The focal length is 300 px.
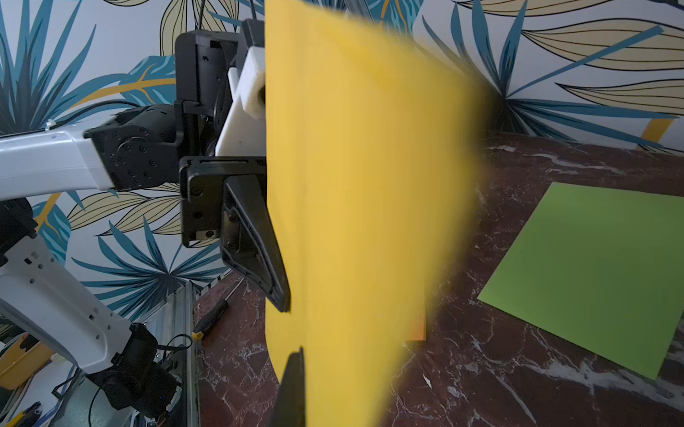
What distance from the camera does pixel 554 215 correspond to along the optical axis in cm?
44.7

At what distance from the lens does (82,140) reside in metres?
0.232

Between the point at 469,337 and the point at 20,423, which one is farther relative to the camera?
the point at 20,423

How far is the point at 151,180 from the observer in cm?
25.2

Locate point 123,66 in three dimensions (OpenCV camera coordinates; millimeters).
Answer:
(-452, -283, 552)

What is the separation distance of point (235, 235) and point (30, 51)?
0.657 meters

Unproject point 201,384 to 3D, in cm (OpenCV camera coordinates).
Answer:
(-24.4, 27.3, 50.5)

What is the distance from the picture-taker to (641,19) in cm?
39.4

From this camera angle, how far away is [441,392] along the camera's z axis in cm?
35.5

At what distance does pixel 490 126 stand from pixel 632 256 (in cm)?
36.2

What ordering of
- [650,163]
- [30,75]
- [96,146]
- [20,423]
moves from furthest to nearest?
[20,423], [30,75], [650,163], [96,146]

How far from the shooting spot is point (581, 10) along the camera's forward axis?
42.8 cm

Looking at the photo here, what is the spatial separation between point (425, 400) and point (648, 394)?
0.591 feet

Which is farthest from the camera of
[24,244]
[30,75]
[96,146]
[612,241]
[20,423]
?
[20,423]

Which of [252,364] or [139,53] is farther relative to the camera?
[139,53]

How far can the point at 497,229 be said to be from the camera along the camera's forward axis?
47.1 cm

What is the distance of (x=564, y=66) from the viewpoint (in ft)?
1.597

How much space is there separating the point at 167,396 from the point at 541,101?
0.773 meters

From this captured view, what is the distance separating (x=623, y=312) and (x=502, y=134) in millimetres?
367

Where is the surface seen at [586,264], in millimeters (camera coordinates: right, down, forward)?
(273, 52, 386)

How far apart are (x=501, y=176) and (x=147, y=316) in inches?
33.85

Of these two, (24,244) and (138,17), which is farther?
(138,17)

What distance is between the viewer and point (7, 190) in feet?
0.814
